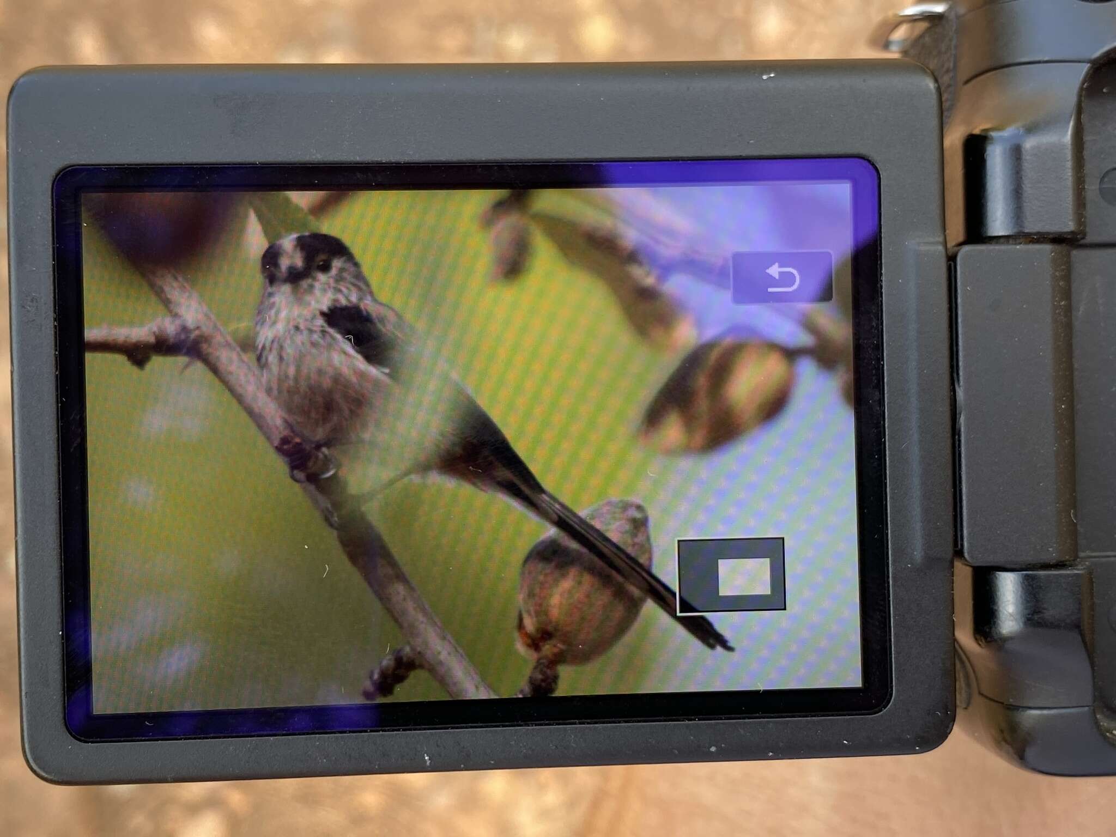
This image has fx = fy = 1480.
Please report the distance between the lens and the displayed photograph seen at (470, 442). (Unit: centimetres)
Looks like 12.4 centimetres.
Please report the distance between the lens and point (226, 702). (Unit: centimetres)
Looks like 12.4 centimetres.
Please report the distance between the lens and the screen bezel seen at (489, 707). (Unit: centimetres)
Looks like 12.5 centimetres.
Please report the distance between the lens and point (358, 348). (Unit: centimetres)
Looks like 12.3 centimetres.
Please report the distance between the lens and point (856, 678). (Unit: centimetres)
Looks like 12.5 centimetres.
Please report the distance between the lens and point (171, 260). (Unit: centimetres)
Looks like 12.2 centimetres.
